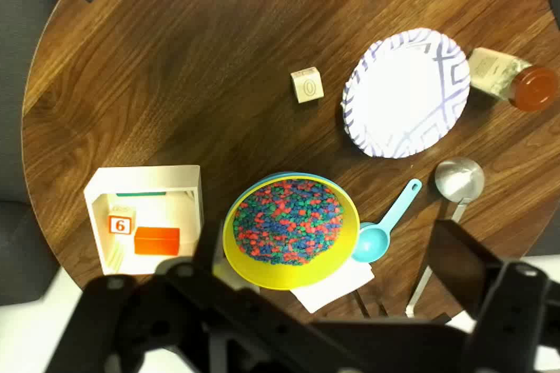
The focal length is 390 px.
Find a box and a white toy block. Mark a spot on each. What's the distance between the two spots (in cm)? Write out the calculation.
Box: at (144, 178), depth ≈ 48.4 cm
White toy block: at (307, 85), depth ≈ 44.5 cm
Gap across the image ≈ 22.4 cm
Depth gap = 48.4 - 44.5 = 3.9 cm
Straight-line distance = √(gap across the image² + depth gap²) = √(22.4² + 3.9²) = 22.7 cm
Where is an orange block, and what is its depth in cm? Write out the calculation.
Location: (156, 241)
Edges: (134, 240), (179, 242)
Size in the image = √((179 - 134)² + (242 - 240)²) = 45 px
Physical size ≈ 6.1 cm
Depth = focal length · physical size / size in the image = 390 · 6.1 / 45 = 52.9 cm
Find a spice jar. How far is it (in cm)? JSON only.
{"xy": [508, 78], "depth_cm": 40.6}
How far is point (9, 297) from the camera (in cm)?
121.6
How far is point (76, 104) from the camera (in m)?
0.465
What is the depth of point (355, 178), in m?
0.542
